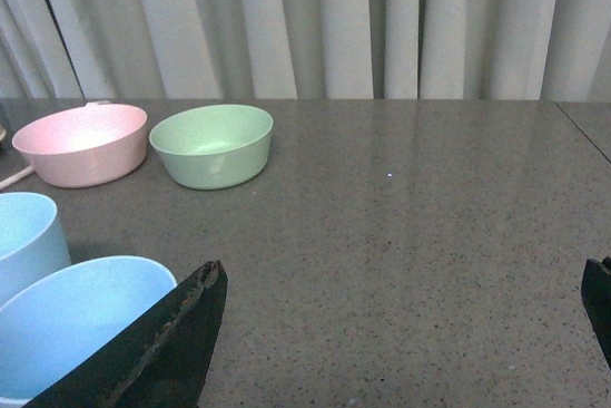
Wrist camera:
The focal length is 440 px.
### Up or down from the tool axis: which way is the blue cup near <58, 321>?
down

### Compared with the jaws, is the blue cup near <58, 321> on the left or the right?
left

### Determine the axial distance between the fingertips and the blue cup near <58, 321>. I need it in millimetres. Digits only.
66

